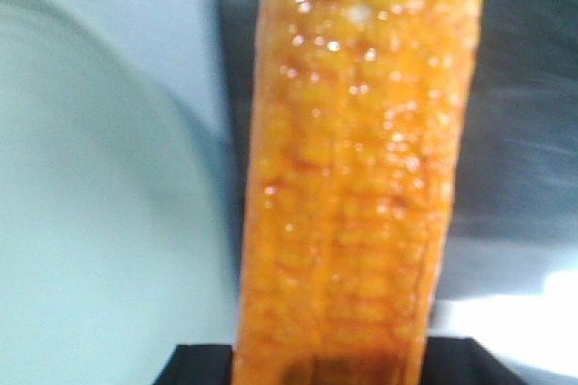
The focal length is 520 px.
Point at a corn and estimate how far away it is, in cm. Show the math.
Pixel: (347, 242)
Edges: (245, 243), (440, 257)
Apparent size = √((440 − 245)² + (257 − 243)²) = 196 px
True size ≈ 3.4 cm
Depth = focal length × true size ÷ apparent size = 520 × 3.4 ÷ 196 = 9.0 cm
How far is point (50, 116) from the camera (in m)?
0.190
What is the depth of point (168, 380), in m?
0.095
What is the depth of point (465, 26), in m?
0.084
